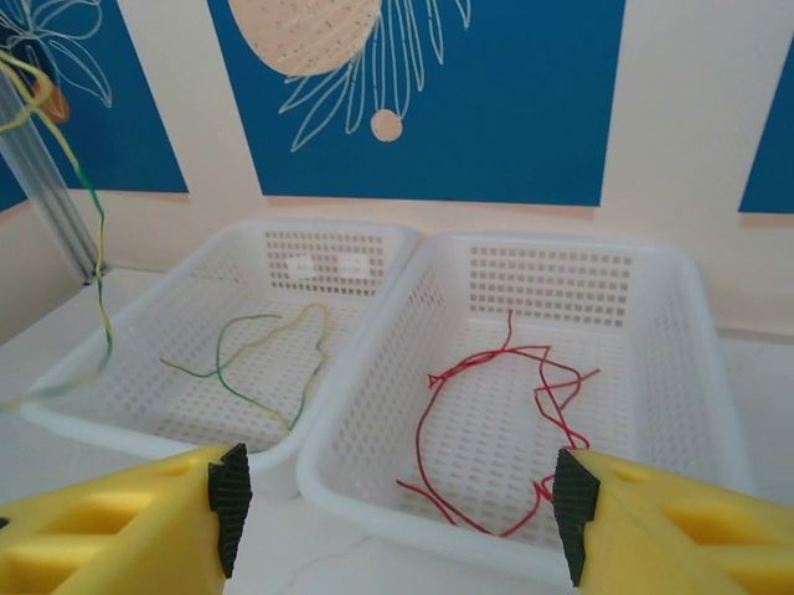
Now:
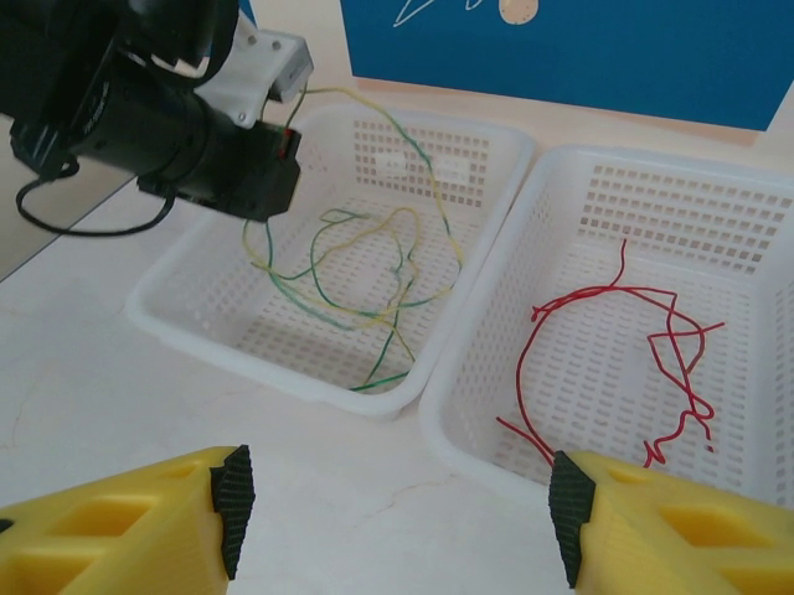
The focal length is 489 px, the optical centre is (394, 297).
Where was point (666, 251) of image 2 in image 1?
[547, 316]
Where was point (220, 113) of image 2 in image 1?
moved
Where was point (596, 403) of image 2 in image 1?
[491, 456]
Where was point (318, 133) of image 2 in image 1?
[231, 246]
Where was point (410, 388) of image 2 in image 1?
[290, 443]
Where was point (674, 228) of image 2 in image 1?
[548, 295]
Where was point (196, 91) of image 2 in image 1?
moved
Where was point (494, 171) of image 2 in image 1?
[388, 262]
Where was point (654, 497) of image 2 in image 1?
on the gripper
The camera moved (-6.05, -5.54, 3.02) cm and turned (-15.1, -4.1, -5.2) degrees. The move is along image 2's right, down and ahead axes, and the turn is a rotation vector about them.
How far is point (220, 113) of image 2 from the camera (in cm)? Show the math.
In image 1: it moved, so can't triangulate
Depth by eye ~ 27.2 cm
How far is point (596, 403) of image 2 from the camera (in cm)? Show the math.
In image 1: (491, 456)
Lens distortion: small
Corrected for the turn = (491, 456) rotated by (15.1, 4.1, 5.2) degrees = (514, 333)
Parallax in x = 514 - 596 = -82 px
Pixels from centre = 514 - 394 = 120 px
Depth = (focal length * move right - pixels from centre * move ahead) / parallax = (489 * (-6.05) - 120 * 3.02) / (-82) = (-2958.45 - 362.4) / (-82) = -3320.85 / (-82) = 40.5 cm
